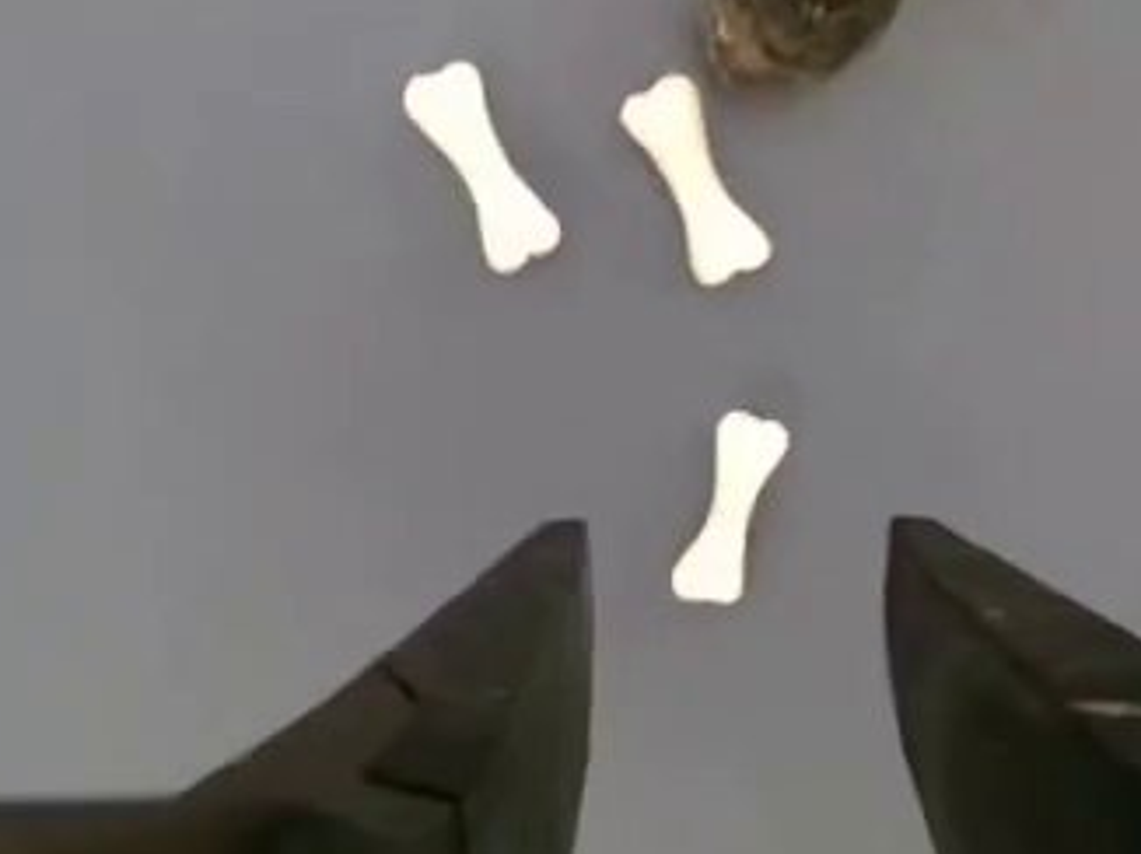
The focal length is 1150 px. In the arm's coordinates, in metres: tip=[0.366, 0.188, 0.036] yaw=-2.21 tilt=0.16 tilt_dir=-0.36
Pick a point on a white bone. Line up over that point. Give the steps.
White bone: pixel (729, 505)
Spot straight below the gripper: (735, 475)
Gap right in the picture ≈ -0.001 m
Gap up in the picture ≈ -0.004 m
Picture right, in the arm's axes = (cos(yaw), sin(yaw)) = (cos(-2.21), sin(-2.21)) = (-0.597, -0.803)
Picture up, in the arm's axes = (-sin(yaw), cos(yaw)) = (0.803, -0.597)
Move = gap right * picture right + gap up * picture up = -0.001 * (-0.597, -0.803) + (-0.004) * (0.803, -0.597) = (-0.003, 0.003) m
Target = tip + move = (0.366, 0.188) + (-0.003, 0.003) = (0.363, 0.191) m
Length of the move = sqrt((-0.003)^2 + 0.003^2) = 0.004 m
Lined up before moving (within 0.02 m)? 0.004 < 0.02, so yes
